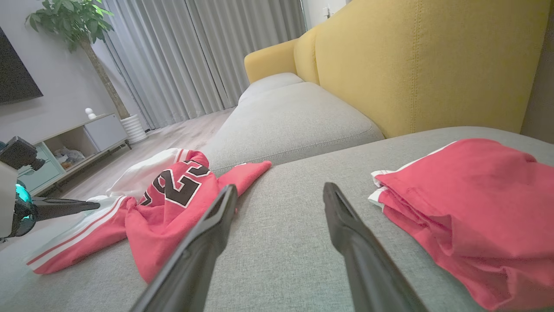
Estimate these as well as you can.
Between the surface at column 102, row 267 and the surface at column 276, row 31, how much farther out is the latter?
(a) 19.2 feet
(b) 39.6 feet
(c) 9.3 feet
Answer:
c
Depth of the yellow backrest located at column 411, row 56 from the viewer?
(a) 3.1 feet
(b) 14.8 feet
(c) 1.4 feet
(d) 6.8 feet
Answer:
c
Is the surface at column 229, row 86 more remote from the camera than the surface at column 120, row 142?
(a) No
(b) Yes
Answer:
b
Verify: the surface at column 110, row 132 has smaller depth from the camera than the surface at column 305, row 152.
(a) Yes
(b) No
Answer:
b
Determine the distance from the yellow backrest located at column 411, row 56 to the surface at column 229, row 86.
(a) 5.2 feet
(b) 11.0 feet
Answer:
b
